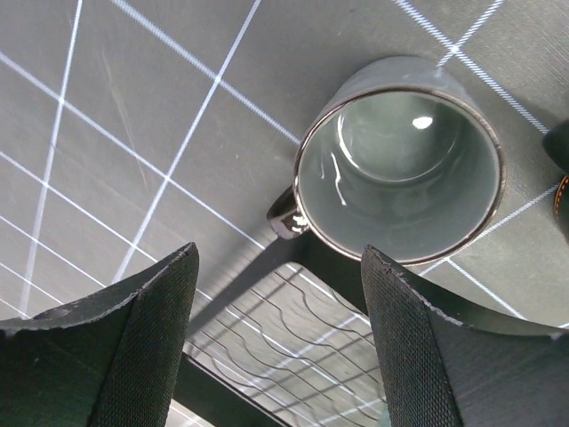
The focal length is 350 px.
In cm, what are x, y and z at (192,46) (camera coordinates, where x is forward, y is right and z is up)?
(23.6, -6.4, 11.3)

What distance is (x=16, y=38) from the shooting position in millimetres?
272

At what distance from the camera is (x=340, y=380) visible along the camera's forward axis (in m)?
0.393

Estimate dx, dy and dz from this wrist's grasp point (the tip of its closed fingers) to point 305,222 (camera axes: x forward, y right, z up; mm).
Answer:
(45, 14, 13)

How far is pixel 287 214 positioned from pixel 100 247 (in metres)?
0.285

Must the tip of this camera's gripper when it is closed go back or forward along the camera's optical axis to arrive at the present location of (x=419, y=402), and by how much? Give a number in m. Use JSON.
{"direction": "back", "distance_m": 0.061}

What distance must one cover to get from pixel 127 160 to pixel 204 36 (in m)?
0.135

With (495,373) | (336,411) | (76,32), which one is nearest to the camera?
(495,373)

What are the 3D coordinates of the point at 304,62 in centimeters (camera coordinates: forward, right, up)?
(22.1, 1.2, 9.6)

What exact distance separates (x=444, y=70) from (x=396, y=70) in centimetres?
6.1

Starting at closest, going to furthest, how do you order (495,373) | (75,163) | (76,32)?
(495,373), (76,32), (75,163)

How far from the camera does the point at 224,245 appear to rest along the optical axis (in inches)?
12.94

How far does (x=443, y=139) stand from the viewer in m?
0.221

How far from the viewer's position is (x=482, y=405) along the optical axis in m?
0.064

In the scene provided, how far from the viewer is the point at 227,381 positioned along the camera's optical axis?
0.459 meters

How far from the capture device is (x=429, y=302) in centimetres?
8.8

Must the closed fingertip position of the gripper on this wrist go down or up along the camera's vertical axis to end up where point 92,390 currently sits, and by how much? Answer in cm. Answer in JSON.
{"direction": "down", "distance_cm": 1.8}

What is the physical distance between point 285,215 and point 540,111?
15.8cm

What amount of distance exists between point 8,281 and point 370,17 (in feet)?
1.889

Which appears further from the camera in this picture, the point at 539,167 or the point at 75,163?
the point at 75,163

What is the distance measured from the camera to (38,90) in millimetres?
293

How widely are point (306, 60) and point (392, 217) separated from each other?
11.2 cm

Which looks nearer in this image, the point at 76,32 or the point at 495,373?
the point at 495,373

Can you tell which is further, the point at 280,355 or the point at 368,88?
the point at 280,355

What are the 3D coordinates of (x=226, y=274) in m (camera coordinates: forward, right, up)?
(0.350, -0.060, -0.061)

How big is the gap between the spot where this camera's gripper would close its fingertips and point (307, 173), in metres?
0.045

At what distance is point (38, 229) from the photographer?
40.2 centimetres
